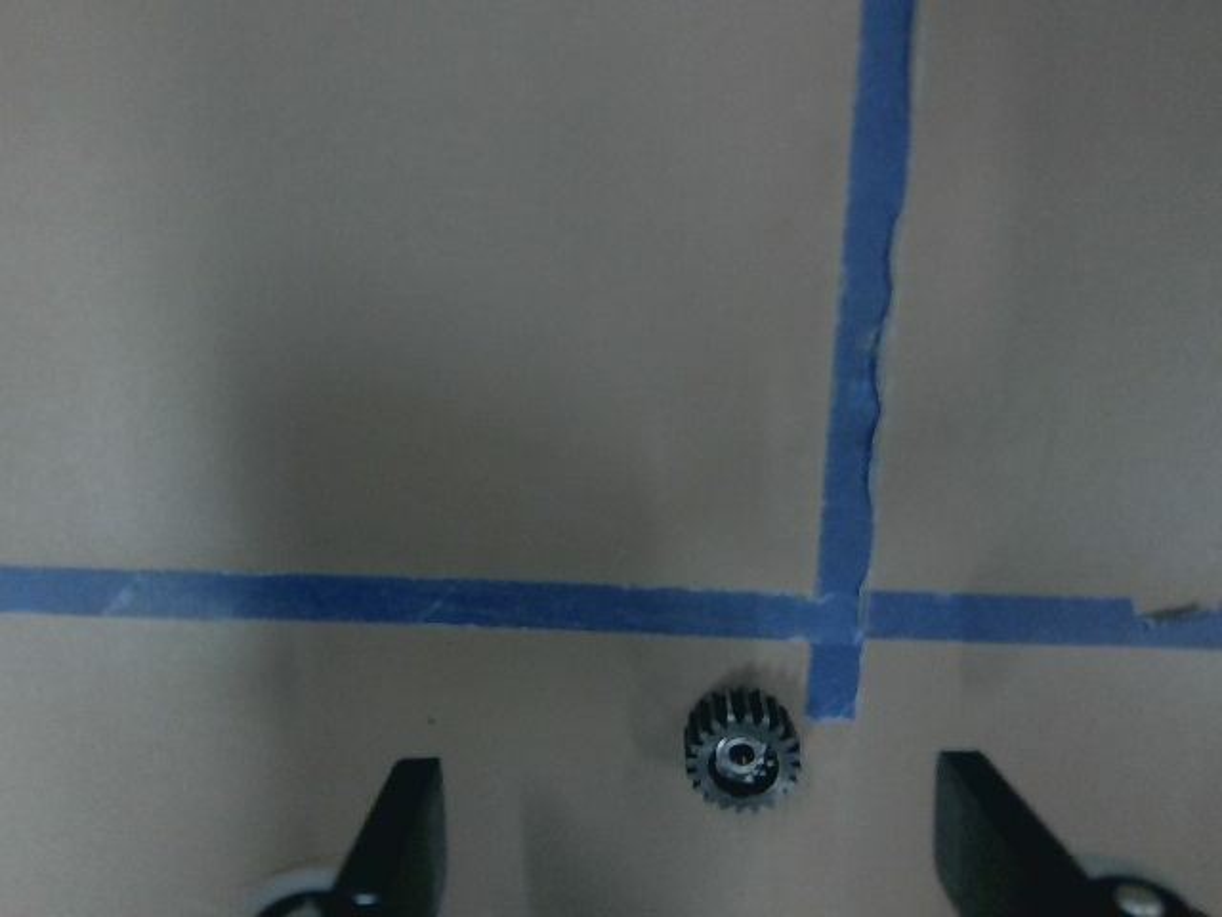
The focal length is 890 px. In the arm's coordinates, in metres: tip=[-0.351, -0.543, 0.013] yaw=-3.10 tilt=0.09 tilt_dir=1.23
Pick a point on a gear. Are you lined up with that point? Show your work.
Gear: pixel (739, 736)
Where the gripper would land: (682, 745)
Offset right in the image ~ 0.011 m
Offset up in the image ~ 0.003 m
Image right, in the arm's axes = (cos(yaw), sin(yaw)) = (cos(-3.10), sin(-3.10)) = (-0.999, -0.042)
Image up, in the arm's axes = (-sin(yaw), cos(yaw)) = (0.042, -0.999)
Move = offset right * image right + offset up * image up = 0.011 * (-0.999, -0.042) + 0.003 * (0.042, -0.999) = (-0.011, -0.003) m
New position = tip + move = (-0.351, -0.543) + (-0.011, -0.003) = (-0.362, -0.546) m
Distance to move = sqrt((-0.011)**2 + (-0.003)**2) = 0.011 m
Lined up (within 0.02 m)? 0.011 < 0.02, so yes
